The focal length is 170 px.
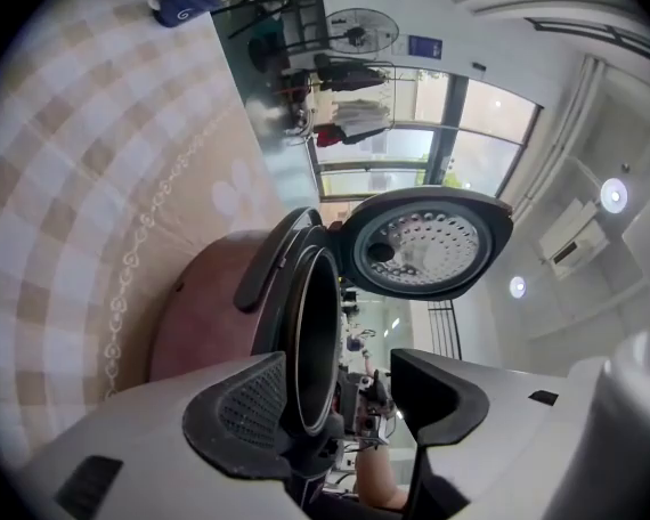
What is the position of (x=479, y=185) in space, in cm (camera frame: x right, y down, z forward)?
(339.3, -172.9, 287.1)

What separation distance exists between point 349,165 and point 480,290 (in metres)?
5.29

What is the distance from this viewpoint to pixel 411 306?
4.36 m

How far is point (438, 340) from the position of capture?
3.75 meters

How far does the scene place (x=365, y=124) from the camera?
2.05 m

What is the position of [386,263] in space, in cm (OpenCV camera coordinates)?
(11.2, 0.7, 30.5)

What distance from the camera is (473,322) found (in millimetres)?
3749

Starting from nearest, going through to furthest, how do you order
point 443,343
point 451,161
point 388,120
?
point 388,120 < point 451,161 < point 443,343

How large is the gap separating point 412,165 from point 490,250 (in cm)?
361.9

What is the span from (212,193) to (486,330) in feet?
20.10

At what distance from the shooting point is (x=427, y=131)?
234.2 cm

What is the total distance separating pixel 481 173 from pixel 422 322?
12.775 feet

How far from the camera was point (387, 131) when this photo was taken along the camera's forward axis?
2.52 m

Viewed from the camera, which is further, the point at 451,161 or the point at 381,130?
the point at 451,161

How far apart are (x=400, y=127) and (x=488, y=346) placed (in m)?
5.74

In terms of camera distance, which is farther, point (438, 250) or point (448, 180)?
point (448, 180)

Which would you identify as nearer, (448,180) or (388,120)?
(388,120)

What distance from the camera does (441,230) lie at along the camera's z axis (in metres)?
0.22

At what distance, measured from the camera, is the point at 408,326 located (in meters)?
4.31

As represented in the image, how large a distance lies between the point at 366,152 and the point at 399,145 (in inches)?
24.37

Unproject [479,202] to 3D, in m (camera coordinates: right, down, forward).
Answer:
(0.180, -0.071, 0.155)

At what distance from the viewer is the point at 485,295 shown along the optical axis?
159.31 inches

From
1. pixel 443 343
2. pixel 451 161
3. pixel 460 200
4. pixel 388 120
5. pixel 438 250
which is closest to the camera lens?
pixel 460 200
